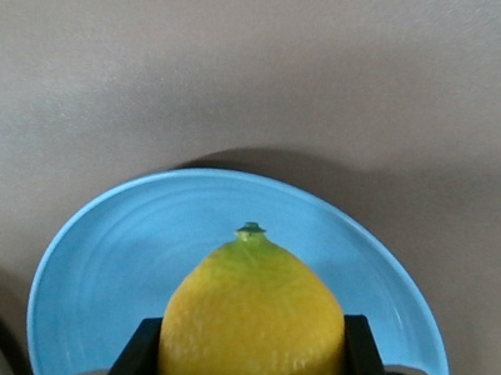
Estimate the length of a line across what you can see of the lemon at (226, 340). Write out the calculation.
Actual span ≈ 5.4 cm
Opposite edges: (160, 340), (342, 340)
Span in the image = 342 - 160 = 182 px
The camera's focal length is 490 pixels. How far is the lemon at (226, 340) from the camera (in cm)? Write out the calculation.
Distance = focal length · actual span / span in the image = 490 · 5.4 / 182 = 14.5 cm
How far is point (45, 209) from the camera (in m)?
0.257
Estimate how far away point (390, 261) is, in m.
0.197
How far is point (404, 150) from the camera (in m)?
0.210
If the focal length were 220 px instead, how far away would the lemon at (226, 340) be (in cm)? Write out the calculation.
Distance = focal length · actual span / span in the image = 220 · 5.4 / 182 = 6.5 cm
